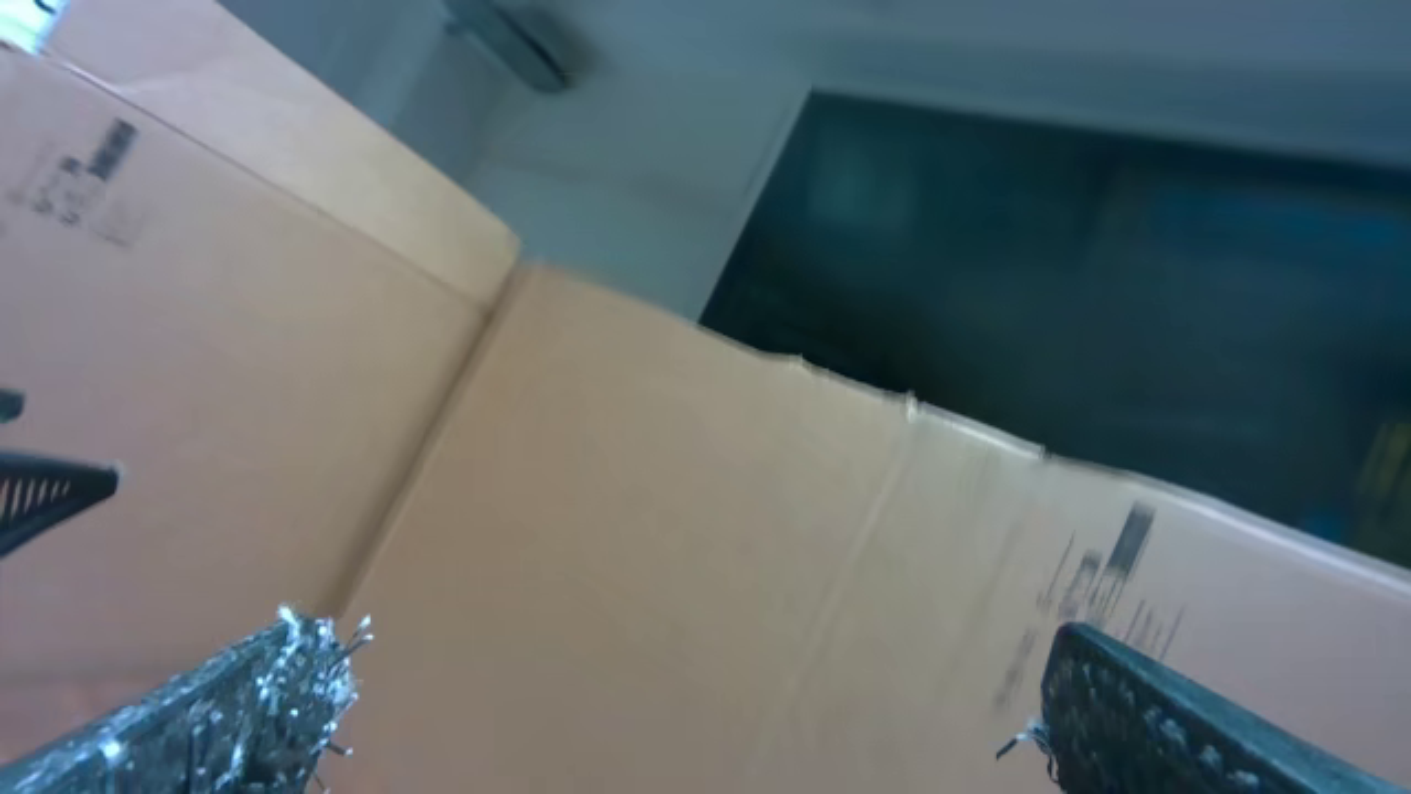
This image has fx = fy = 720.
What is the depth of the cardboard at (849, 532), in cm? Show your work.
Actual span ≈ 113.6 cm
Endpoints: (388, 530), (1298, 535)
Span in pixels = √((1298 − 388)² + (535 − 530)²) = 910 px
Distance = focal length × actual span / span in pixels = 720 × 113.6 / 910 = 89.9 cm
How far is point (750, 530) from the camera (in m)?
0.845
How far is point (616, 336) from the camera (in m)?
1.036
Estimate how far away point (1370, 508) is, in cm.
194.7
